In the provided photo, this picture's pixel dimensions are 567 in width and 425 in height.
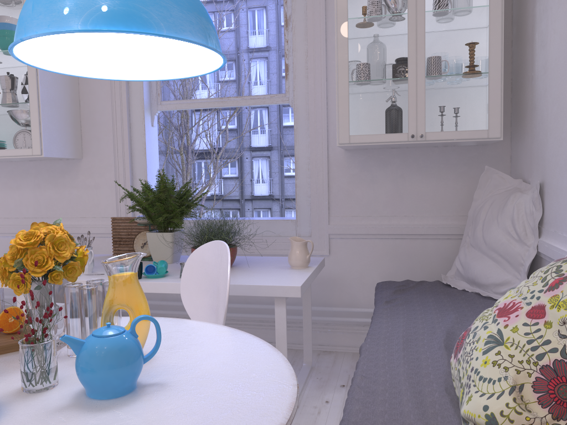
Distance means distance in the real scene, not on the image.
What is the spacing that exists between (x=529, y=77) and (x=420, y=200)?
0.87 m

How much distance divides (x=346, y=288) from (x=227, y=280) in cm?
148

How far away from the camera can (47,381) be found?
1.06 m

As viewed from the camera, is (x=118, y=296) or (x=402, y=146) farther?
(x=402, y=146)

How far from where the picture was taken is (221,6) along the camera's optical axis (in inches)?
127

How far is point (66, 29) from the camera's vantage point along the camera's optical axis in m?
1.10

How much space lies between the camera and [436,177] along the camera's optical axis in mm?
2882

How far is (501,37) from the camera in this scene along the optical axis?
2.40 meters

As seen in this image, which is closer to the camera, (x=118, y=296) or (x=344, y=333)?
(x=118, y=296)

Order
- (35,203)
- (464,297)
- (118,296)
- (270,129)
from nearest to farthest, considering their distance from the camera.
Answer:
(118,296) < (464,297) < (35,203) < (270,129)

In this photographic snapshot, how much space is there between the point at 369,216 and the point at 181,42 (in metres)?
1.74

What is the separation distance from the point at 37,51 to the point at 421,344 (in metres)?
1.54

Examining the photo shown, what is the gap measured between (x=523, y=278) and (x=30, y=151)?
283 cm

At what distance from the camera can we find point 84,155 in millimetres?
3377

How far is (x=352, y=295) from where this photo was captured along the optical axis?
3043mm

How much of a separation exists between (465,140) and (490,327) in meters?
1.55

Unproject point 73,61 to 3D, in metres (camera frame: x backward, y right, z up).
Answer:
(-1.53, -0.65, 0.47)

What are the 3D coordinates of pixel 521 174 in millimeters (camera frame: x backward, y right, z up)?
(-2565, 1242, 198)

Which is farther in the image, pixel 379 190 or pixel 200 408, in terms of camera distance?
pixel 379 190

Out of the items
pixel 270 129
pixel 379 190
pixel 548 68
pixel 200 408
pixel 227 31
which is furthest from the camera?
pixel 270 129

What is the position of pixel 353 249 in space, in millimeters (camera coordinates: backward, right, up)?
(-3020, 431, -226)

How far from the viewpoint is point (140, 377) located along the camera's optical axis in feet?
3.69

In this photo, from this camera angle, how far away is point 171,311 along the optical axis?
3.25 m
